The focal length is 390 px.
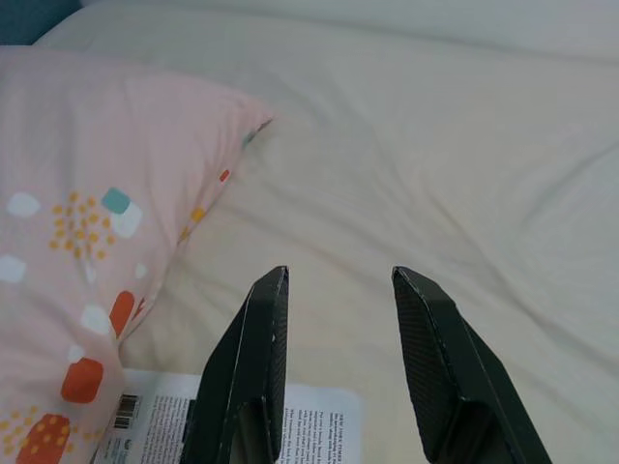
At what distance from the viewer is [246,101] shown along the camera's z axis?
50.9 centimetres

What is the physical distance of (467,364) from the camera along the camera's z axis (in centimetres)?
7.4

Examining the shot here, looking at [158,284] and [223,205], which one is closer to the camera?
[158,284]

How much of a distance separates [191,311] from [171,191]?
0.379 feet

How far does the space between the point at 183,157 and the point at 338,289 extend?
0.681 feet

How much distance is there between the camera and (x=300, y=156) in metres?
0.529

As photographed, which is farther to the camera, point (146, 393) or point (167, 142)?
point (167, 142)

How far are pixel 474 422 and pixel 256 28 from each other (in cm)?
83.6

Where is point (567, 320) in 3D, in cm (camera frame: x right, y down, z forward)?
(26.3, 9.6, 40.0)

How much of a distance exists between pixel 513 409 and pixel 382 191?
43.9cm

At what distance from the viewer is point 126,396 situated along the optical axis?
12.25 inches

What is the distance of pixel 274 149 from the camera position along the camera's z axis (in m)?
0.535

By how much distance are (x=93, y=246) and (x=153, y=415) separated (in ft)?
0.458

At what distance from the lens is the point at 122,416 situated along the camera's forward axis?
30.5cm

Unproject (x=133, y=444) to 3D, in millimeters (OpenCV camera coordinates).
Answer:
(-133, 165, 298)

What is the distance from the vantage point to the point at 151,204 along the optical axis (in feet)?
1.163

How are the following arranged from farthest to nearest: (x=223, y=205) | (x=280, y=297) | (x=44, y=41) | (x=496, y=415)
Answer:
1. (x=44, y=41)
2. (x=223, y=205)
3. (x=280, y=297)
4. (x=496, y=415)

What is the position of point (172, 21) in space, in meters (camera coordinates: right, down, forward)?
(-0.270, -0.405, 0.777)

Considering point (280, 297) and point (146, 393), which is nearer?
point (280, 297)

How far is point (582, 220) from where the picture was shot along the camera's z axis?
1.607ft

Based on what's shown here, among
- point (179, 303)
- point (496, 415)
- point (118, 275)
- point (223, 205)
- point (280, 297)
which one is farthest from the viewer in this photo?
point (223, 205)

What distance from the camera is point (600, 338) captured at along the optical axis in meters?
0.390

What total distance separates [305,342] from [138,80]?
326 millimetres
